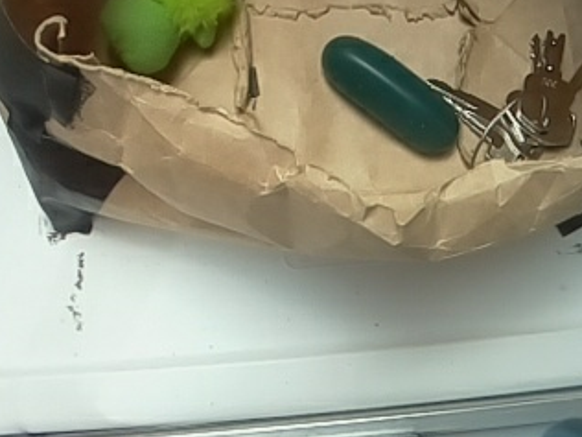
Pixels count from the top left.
Input: Determine the distance from pixel (x=115, y=249) to the white tabletop near (x=326, y=340).
A) 169 mm B) 106 mm C) 272 mm D) 66 mm
Output: B
Input: how far is pixel (x=234, y=321) from pixel (x=214, y=336) in real life
A) 11 mm B) 22 mm
Output: A
Input: If you measured straight from pixel (x=302, y=270) to pixel (x=439, y=275) with a ruler, what would you get?
A) 127 mm B) 62 mm
Output: B
Input: Estimate the real-world distance between pixel (x=385, y=48) and pixel (x=238, y=297).
A) 79 mm B) 139 mm
Output: B
Input: Need depth of the white tabletop near (x=326, y=340) from the camera.
A) 144 mm B) 274 mm
Output: B
Input: Let me know the depth of pixel (x=238, y=297).
A) 452 mm B) 169 mm C) 103 mm D) 276 mm
Output: D
